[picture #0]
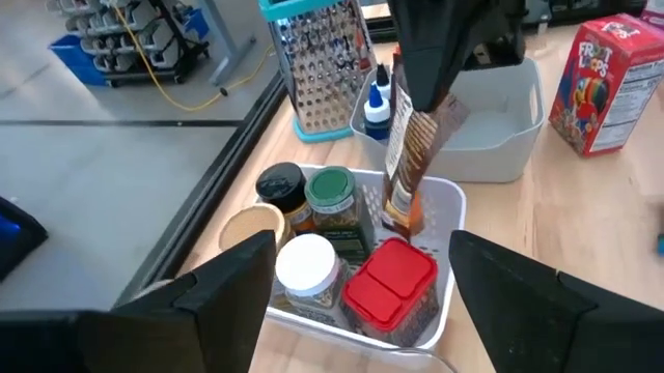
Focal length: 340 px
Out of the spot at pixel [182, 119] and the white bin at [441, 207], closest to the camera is the white bin at [441, 207].
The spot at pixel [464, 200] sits 27.1cm from the camera.
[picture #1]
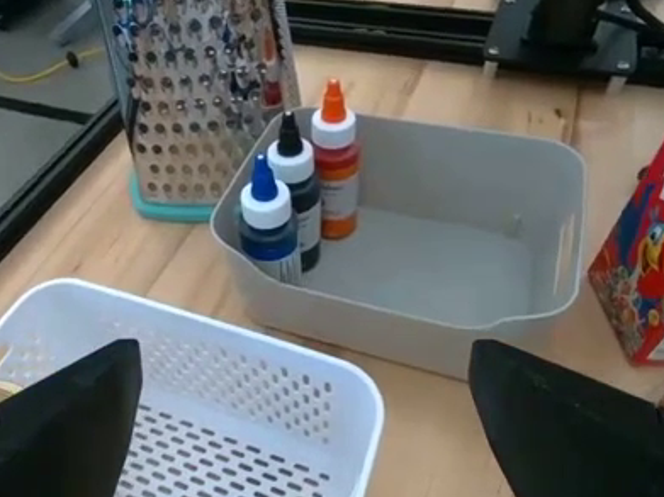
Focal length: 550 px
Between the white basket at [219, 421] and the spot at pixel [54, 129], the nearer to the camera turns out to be the white basket at [219, 421].
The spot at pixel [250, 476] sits 29.0cm from the camera.
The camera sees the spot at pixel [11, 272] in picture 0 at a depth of 178.9cm.
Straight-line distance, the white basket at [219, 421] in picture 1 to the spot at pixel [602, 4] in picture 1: 47.3cm.
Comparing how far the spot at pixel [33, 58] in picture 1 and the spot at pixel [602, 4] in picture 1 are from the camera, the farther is the spot at pixel [33, 58] in picture 1.
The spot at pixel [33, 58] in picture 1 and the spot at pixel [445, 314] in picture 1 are 259.6cm apart.
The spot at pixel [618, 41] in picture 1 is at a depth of 54.1cm.
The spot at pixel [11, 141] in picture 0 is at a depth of 285.4cm.
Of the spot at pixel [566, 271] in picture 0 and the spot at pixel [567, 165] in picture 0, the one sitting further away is the spot at pixel [567, 165] in picture 0.
